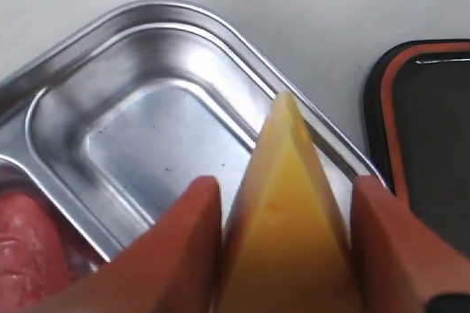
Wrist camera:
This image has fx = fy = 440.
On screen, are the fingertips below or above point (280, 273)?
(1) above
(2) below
(1)
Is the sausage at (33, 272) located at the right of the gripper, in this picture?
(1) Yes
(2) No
(2)
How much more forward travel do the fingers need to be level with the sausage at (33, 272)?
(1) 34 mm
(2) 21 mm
(1)
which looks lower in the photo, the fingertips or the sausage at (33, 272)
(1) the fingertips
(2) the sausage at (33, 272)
(2)
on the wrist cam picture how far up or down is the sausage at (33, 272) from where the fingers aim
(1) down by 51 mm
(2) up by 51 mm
(1)
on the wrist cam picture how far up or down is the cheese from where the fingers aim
down by 1 mm
